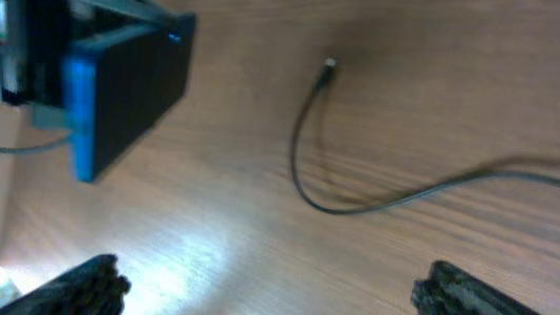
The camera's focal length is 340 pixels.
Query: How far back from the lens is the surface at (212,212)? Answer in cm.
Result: From the lens, the surface at (212,212) is about 40.1 cm away.
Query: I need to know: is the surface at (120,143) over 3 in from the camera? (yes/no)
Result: Yes.
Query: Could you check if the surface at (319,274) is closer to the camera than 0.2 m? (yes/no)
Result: No.
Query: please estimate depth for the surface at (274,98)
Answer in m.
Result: The surface at (274,98) appears at a camera distance of 0.364 m.
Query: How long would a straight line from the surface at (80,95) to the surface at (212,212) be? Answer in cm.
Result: Going straight from the surface at (80,95) to the surface at (212,212) covers 26.5 cm.
